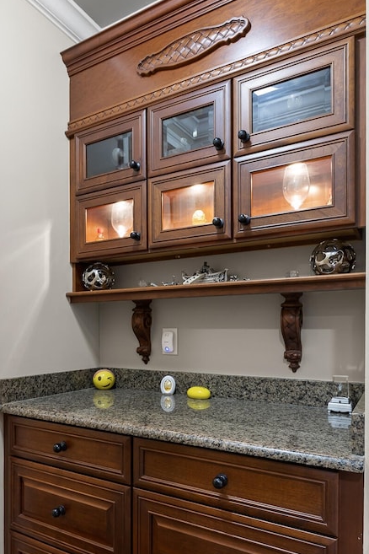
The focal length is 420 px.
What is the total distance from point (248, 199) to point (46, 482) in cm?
132

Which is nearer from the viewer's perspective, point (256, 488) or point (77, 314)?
point (256, 488)

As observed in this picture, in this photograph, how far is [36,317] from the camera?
1850 mm

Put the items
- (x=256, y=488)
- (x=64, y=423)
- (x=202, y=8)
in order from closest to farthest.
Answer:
1. (x=256, y=488)
2. (x=64, y=423)
3. (x=202, y=8)

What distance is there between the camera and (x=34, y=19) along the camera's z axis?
1995mm

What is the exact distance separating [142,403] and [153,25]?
1.61 metres

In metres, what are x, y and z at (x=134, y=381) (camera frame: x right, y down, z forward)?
(-0.26, 0.54, 2.08)

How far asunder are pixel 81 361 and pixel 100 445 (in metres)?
0.78

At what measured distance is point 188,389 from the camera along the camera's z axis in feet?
6.10

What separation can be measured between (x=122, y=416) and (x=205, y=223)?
816 millimetres

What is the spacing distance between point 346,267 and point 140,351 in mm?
1044

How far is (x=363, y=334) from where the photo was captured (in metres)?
1.61

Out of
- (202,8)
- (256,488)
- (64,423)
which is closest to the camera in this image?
(256,488)

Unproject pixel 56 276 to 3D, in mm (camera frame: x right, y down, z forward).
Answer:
(-614, 0, 1990)

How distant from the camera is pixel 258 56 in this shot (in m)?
1.67

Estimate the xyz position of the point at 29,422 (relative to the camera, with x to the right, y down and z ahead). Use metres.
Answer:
(-0.61, 0.57, 1.56)

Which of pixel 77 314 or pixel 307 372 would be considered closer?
pixel 307 372

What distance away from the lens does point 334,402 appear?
4.91 ft

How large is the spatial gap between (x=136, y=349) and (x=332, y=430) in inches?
43.6

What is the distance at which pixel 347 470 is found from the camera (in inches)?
39.4

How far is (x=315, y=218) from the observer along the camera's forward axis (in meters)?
1.49

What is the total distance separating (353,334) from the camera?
5.32ft

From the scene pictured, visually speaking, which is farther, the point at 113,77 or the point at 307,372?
the point at 113,77
